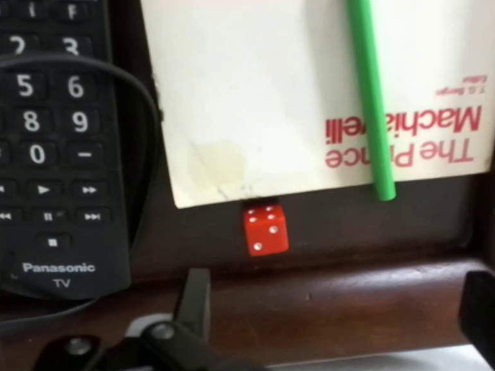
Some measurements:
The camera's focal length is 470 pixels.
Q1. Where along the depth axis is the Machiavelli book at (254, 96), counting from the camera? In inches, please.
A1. 6.6 inches

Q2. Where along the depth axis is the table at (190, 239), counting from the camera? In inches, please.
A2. 7.7 inches

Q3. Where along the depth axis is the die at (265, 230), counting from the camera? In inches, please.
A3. 7.4 inches

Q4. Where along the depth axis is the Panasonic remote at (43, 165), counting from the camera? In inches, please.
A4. 6.0 inches

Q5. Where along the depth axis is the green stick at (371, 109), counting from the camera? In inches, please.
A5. 6.6 inches

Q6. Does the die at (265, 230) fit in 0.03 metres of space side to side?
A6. yep

